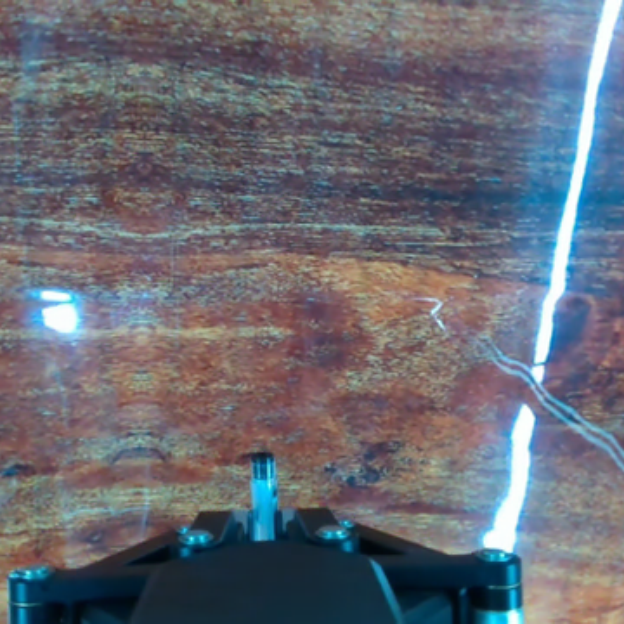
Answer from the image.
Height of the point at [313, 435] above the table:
0.0 cm.
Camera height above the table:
45.1 cm.
